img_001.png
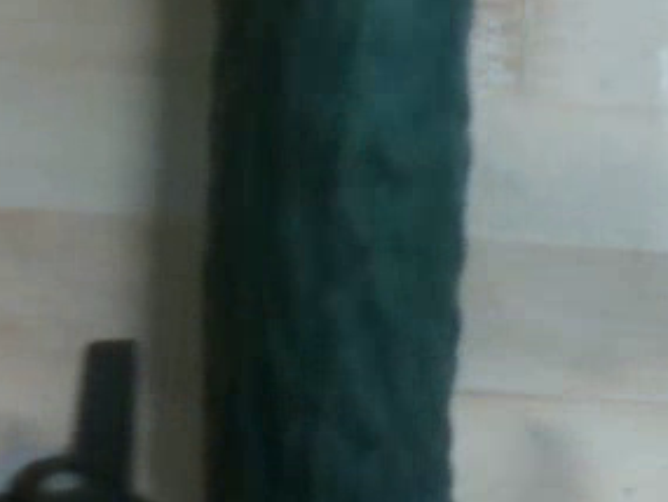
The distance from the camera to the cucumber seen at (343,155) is 18.0 cm.
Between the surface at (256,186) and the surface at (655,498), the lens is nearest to the surface at (256,186).
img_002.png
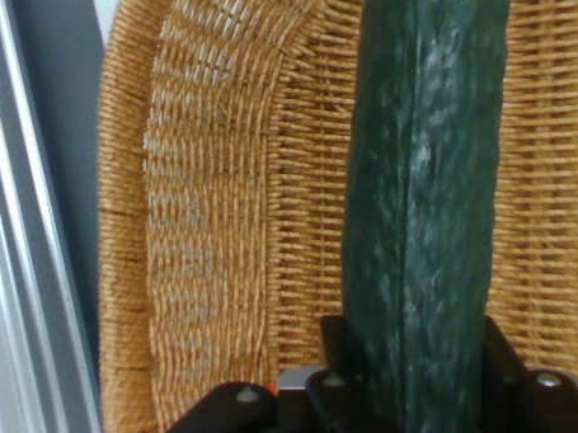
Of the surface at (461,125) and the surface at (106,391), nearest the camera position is the surface at (461,125).
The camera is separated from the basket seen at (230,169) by 33.2 cm.
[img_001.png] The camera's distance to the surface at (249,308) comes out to 18.3 cm.
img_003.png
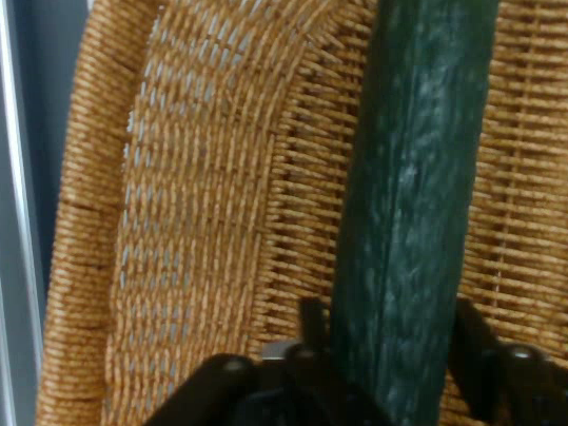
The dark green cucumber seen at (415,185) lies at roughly 14.7 cm from the camera.
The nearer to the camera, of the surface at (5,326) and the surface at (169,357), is the surface at (169,357).
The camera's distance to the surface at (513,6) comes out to 21.1 cm.
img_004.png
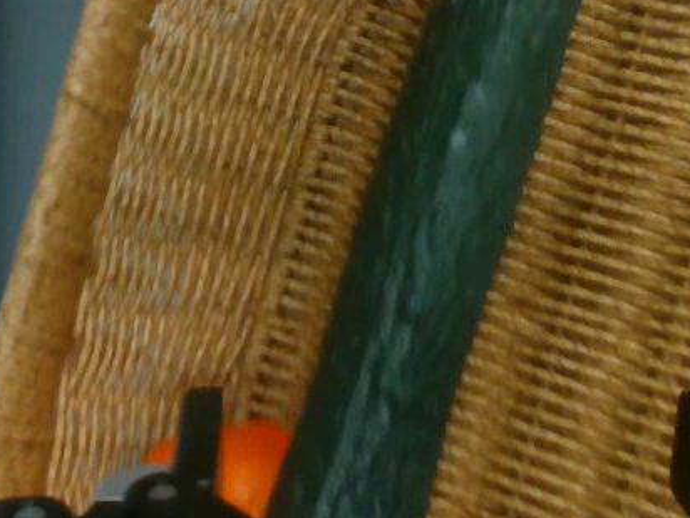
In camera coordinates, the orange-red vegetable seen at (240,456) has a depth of 26.0 cm.
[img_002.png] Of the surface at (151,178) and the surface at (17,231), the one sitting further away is the surface at (17,231).
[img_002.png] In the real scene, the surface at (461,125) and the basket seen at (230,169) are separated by 19.2 cm, point to point.
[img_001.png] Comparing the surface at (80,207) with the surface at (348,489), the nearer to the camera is the surface at (348,489).
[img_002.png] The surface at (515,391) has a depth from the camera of 14.0 cm.
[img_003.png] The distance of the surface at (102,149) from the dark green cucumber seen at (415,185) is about 10.9 cm.
